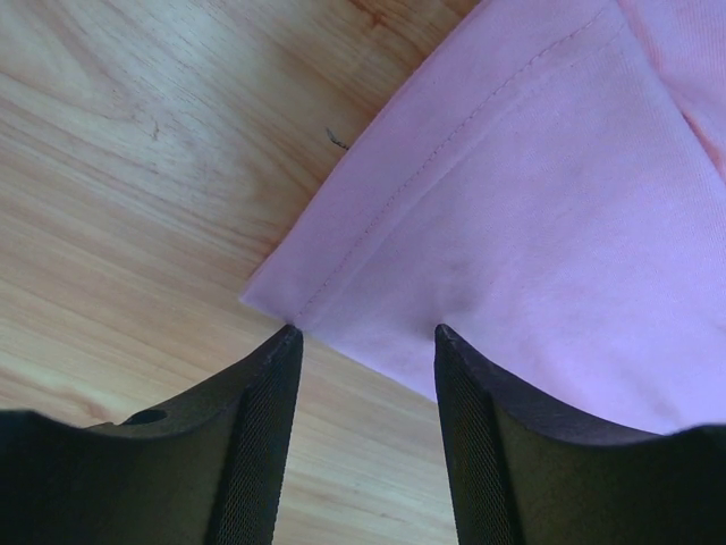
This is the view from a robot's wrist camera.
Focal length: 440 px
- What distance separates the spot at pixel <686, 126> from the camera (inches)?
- 4.9 in.
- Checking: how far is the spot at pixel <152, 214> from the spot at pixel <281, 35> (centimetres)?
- About 5.9 cm apart.
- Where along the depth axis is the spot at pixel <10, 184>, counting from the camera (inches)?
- Somewhere near 4.5 in.
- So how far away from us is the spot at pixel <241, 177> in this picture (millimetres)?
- 119 mm.
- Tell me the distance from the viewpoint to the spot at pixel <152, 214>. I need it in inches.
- 4.8 in from the camera.
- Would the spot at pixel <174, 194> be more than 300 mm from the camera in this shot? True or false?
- False
